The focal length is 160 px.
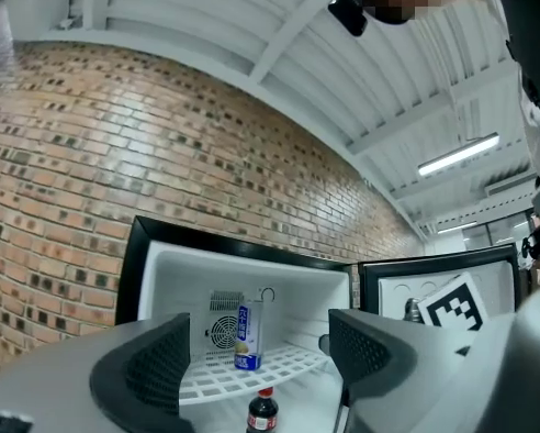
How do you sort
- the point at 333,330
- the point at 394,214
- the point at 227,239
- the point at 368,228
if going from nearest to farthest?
the point at 333,330, the point at 227,239, the point at 368,228, the point at 394,214

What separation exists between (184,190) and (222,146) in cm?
34.8

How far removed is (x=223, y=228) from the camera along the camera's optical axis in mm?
719

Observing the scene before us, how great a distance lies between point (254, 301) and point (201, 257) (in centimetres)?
17.1

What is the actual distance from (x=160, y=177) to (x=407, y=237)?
4.10 metres

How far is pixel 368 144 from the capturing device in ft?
6.57

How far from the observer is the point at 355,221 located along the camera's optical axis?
154.8 cm

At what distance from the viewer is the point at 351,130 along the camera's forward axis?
6.536ft

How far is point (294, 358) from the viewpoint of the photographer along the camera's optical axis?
0.986 ft

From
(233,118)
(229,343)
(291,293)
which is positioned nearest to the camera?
(229,343)

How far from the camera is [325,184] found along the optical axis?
4.549ft

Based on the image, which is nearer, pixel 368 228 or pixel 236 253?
pixel 236 253

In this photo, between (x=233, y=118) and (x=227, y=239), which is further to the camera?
(x=233, y=118)

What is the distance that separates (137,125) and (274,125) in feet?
3.08

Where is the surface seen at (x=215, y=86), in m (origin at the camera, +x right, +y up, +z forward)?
(-0.369, 0.931, 0.987)

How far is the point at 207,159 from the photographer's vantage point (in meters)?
0.78

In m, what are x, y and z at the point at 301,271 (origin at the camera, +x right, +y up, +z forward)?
(0.053, -0.092, 0.266)

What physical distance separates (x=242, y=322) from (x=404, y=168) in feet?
10.87

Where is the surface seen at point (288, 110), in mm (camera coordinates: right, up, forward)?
(176, 995, 1430)

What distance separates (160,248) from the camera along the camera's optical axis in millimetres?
148

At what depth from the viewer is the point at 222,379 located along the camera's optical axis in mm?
195

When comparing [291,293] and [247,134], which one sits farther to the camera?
[247,134]

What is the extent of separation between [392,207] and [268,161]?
280.5 cm
